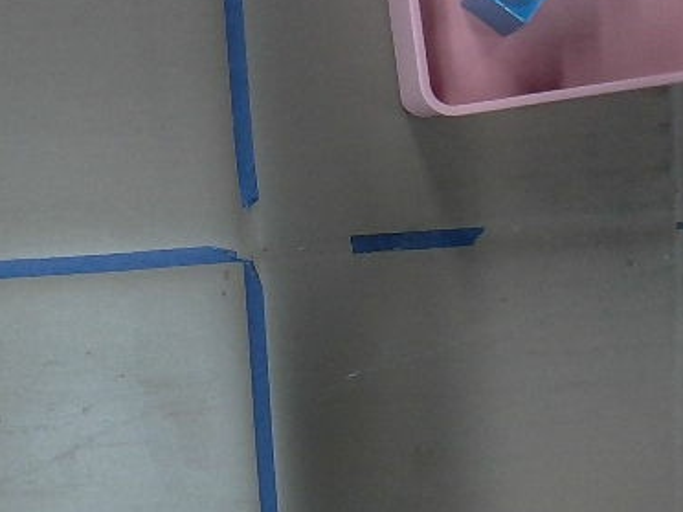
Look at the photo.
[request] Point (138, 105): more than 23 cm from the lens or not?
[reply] Yes.
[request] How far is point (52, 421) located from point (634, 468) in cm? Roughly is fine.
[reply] 34 cm.
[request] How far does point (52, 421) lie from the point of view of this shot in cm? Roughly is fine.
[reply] 47 cm.
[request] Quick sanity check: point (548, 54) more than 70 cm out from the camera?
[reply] No.
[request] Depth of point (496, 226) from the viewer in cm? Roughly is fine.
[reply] 48 cm.
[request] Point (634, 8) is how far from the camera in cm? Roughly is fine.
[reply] 48 cm.
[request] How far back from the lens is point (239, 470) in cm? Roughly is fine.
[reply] 48 cm.
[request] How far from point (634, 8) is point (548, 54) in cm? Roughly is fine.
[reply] 5 cm.
